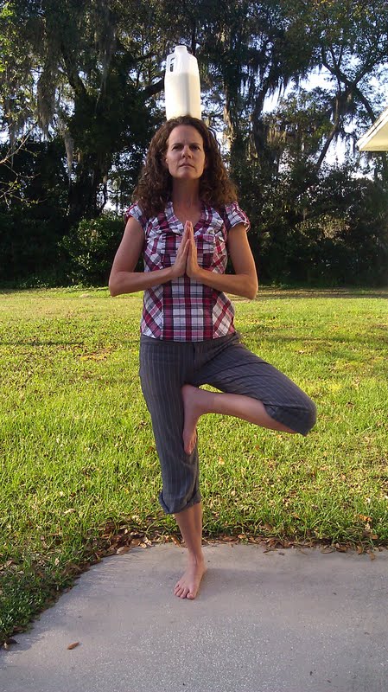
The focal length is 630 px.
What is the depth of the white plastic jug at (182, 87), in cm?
235.7
